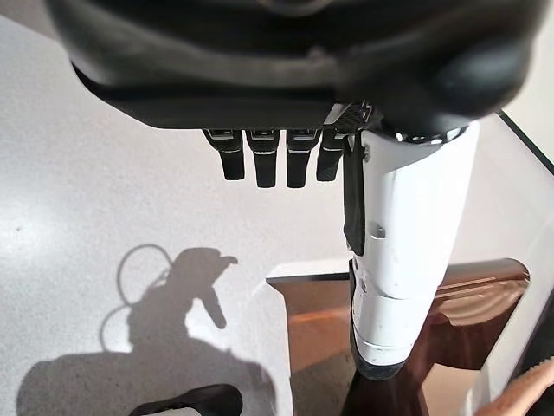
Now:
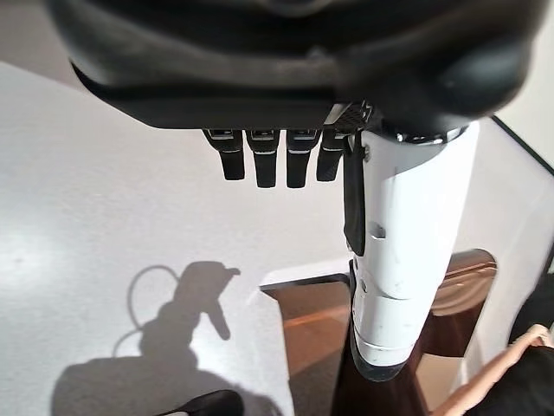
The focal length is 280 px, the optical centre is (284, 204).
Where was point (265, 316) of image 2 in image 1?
[270, 310]
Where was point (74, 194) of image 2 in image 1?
[82, 166]
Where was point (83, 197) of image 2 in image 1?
[91, 169]
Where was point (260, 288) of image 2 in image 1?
[267, 280]
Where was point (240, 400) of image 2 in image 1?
[239, 396]
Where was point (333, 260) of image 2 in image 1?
[342, 258]
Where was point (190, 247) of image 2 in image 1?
[198, 231]
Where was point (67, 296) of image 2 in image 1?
[67, 271]
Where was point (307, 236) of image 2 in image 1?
[318, 230]
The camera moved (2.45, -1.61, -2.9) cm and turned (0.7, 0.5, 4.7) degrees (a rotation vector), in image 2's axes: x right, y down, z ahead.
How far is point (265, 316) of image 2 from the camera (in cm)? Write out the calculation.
In image 1: (270, 310)
Lens distortion: small
Without the rotation = (270, 310) rotated by (-0.7, -0.5, -4.7) degrees = (276, 315)
Parallax in x = 276 − 265 = 11 px
Pixels from centre = 276 − 284 = -8 px
Depth = (focal length × move right − pixels from centre × move ahead) ÷ parallax = (280 × 2.45 − (-8) × (-2.9)) ÷ 11 = (686 − 23.2) ÷ 11 = 662.8 ÷ 11 = 60.3 cm
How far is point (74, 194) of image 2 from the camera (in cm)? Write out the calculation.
In image 1: (82, 166)
Lens distortion: small
Without the rotation = (82, 166) rotated by (-0.7, -0.5, -4.7) degrees = (76, 186)
Parallax in y = 186 − 194 = -8 px, too small to triangulate
Depth by eye ≈ 59.6 cm
